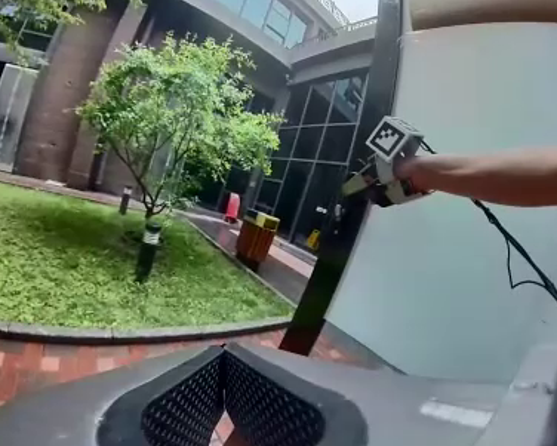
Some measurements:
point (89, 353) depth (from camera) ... 807 millimeters
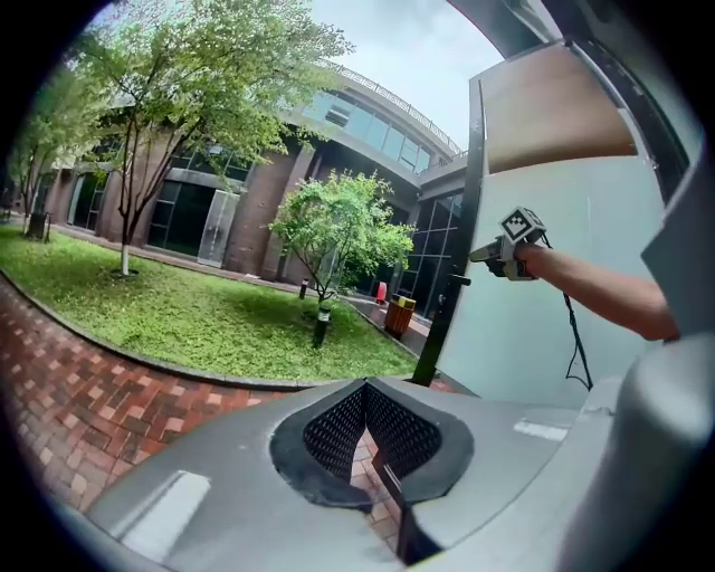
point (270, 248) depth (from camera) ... 5293 millimeters
